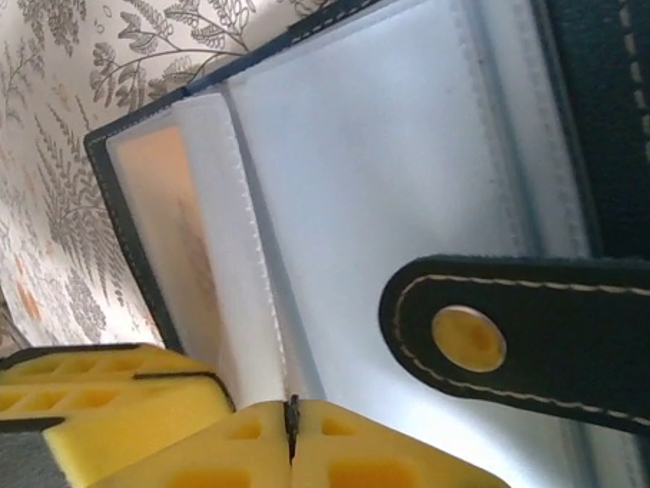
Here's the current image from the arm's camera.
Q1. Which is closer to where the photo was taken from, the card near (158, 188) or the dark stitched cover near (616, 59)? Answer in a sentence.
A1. Looking at the card near (158, 188) and the dark stitched cover near (616, 59), what sits nearer the lens is the dark stitched cover.

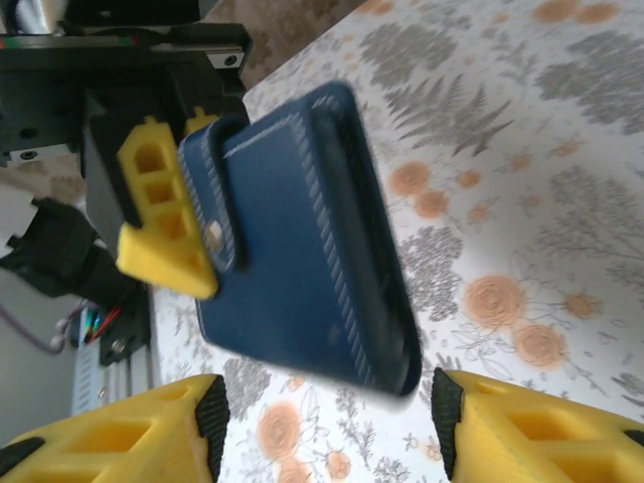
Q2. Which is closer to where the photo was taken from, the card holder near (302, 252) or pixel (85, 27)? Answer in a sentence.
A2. Looking at the card holder near (302, 252) and pixel (85, 27), what sits nearer the lens is the card holder near (302, 252).

